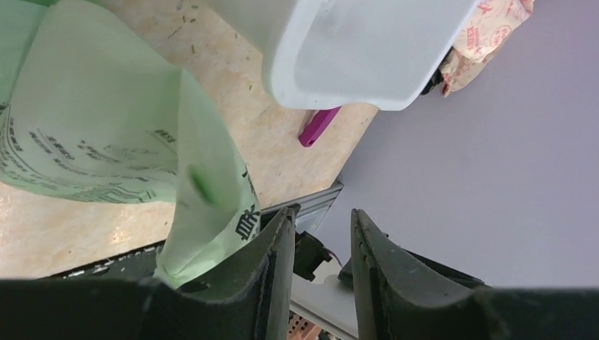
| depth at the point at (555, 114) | 72 centimeters |
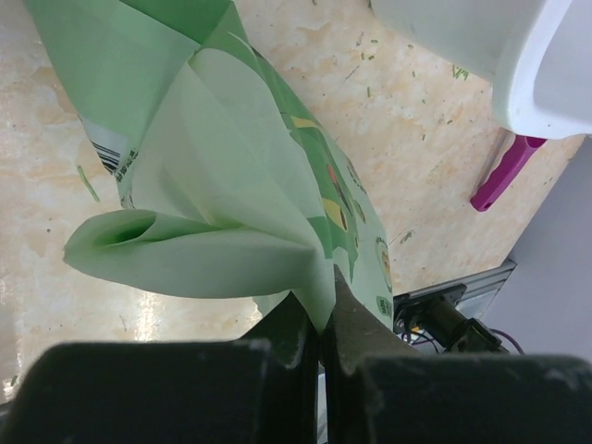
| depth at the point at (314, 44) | 28 centimeters |
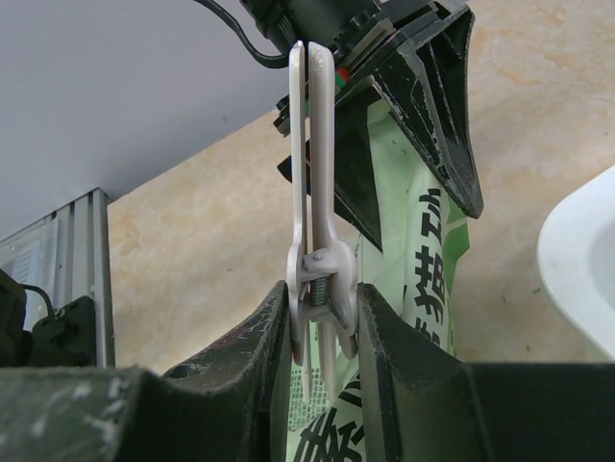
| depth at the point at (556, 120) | 39 centimeters |
